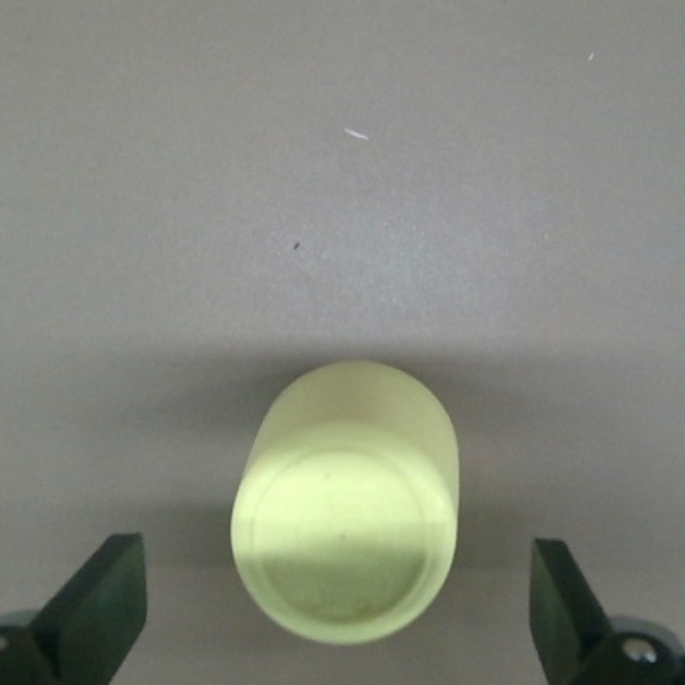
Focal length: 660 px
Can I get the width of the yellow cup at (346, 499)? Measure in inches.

Width-wise, the yellow cup at (346, 499) comes in at 2.2 inches.

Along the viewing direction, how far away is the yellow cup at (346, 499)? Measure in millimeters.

The yellow cup at (346, 499) is at a depth of 161 millimeters.

